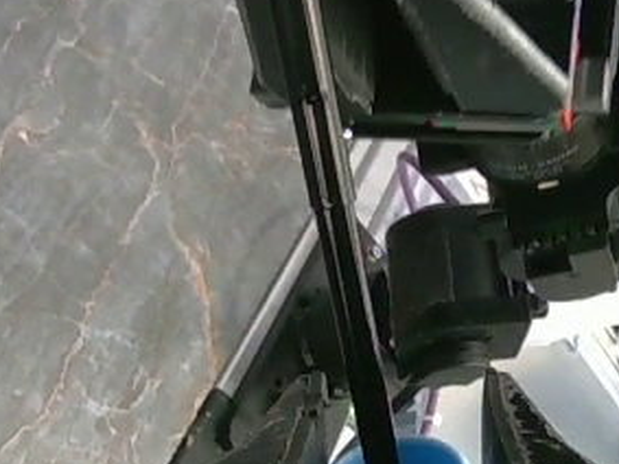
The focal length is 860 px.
Comparing the surface at (552, 156) with the surface at (589, 436), the nearer to the camera is the surface at (552, 156).
The surface at (431, 119) lies at roughly 17.4 cm from the camera.
The camera depth at the surface at (25, 462) is 36.8 cm.
The surface at (99, 316) has a depth from the camera of 42.0 cm.
Measured from the camera, the surface at (162, 412) is 42.6 cm away.
The z-distance from the camera to the surface at (580, 125) is 24.9 cm.
